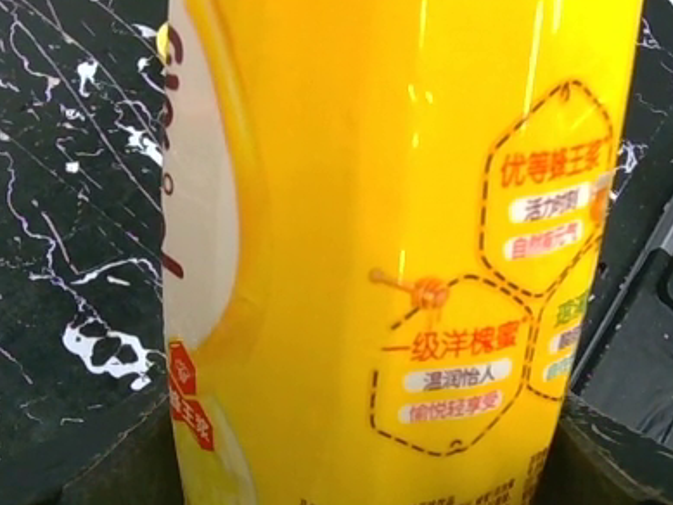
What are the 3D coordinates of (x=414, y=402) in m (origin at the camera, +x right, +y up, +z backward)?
(0.009, -0.017, -0.077)

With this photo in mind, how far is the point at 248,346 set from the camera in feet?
0.259

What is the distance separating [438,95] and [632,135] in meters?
0.444

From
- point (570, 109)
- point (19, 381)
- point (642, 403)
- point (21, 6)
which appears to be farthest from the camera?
point (642, 403)

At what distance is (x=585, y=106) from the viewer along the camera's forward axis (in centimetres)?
7.1

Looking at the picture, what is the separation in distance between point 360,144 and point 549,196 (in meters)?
0.022

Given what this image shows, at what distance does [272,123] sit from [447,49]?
0.062 feet

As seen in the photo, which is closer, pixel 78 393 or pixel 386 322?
pixel 386 322

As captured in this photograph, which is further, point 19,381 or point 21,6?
point 21,6

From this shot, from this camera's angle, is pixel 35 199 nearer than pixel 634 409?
Yes

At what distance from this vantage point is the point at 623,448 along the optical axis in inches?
3.55

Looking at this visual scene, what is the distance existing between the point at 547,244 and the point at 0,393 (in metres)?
0.310

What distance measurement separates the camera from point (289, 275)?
0.241 ft

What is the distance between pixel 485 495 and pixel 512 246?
0.036m

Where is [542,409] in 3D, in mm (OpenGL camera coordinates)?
(27, -21, -88)

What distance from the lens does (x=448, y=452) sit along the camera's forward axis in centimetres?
8.1

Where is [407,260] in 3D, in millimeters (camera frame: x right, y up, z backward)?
(7, -1, -70)

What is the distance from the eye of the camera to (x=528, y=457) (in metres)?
0.091

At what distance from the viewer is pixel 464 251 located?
0.234 feet

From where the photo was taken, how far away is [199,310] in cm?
8.2

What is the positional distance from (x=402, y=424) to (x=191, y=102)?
0.142 feet

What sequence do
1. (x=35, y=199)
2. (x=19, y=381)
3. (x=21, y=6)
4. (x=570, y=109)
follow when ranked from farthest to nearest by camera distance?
1. (x=21, y=6)
2. (x=35, y=199)
3. (x=19, y=381)
4. (x=570, y=109)

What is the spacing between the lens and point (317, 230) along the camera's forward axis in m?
0.071
